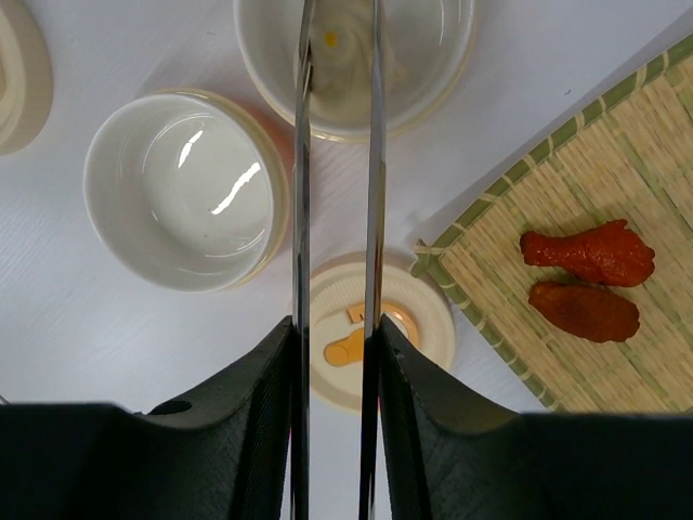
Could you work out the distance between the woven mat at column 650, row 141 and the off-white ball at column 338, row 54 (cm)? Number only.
18.0
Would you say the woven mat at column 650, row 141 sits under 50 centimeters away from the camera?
yes
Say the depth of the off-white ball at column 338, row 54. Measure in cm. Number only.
19.2
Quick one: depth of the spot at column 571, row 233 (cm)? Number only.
25.4
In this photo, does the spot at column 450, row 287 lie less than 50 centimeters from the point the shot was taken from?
yes
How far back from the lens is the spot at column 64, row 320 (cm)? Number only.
32.7
